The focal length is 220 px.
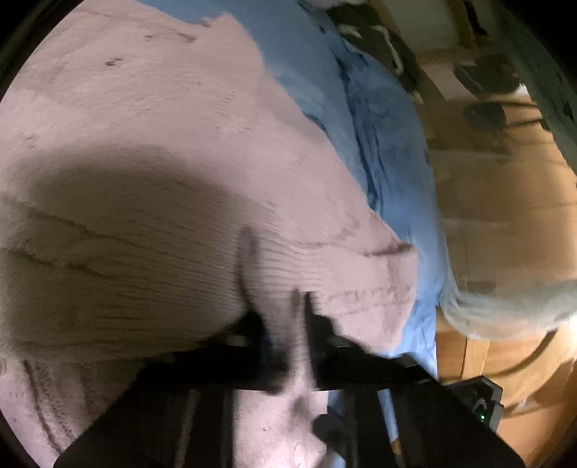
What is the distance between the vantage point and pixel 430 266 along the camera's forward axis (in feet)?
1.298

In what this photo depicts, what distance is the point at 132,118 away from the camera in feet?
0.266

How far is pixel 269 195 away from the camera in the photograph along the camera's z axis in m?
0.148

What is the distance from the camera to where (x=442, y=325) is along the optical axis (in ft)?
1.586

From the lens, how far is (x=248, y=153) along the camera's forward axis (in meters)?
0.135

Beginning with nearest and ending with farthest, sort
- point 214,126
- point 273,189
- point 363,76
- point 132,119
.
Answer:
point 132,119 < point 214,126 < point 273,189 < point 363,76

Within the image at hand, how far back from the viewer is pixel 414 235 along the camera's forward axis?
0.324 meters

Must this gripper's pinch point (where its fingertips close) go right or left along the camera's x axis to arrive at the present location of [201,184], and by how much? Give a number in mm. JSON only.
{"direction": "left", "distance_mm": 46}

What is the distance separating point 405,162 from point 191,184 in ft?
1.304

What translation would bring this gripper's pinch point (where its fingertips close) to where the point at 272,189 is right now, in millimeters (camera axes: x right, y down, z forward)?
(-10, -70, 20)

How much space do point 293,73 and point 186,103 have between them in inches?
7.12

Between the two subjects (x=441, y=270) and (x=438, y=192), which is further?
(x=438, y=192)

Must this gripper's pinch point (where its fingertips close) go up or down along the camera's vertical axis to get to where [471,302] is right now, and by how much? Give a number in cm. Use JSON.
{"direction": "down", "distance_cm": 12.6}

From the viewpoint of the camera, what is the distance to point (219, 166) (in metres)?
0.120

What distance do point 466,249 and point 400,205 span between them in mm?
364

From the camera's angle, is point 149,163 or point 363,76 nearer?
point 149,163

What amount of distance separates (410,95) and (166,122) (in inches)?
39.23

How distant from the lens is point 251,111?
0.134 m

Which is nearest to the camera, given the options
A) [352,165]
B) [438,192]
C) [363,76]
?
[352,165]

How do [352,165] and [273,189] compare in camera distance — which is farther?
[352,165]

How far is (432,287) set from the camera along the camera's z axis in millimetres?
431

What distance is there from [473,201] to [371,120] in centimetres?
43.1

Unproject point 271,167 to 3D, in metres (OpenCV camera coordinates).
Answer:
(-0.011, -0.051, 0.150)

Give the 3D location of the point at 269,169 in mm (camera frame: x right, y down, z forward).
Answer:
(-12, -50, 149)

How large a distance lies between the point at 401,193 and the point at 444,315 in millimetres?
404

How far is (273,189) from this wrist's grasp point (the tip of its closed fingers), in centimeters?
7.4

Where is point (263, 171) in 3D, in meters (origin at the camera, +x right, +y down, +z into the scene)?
(-0.016, -0.047, 0.145)
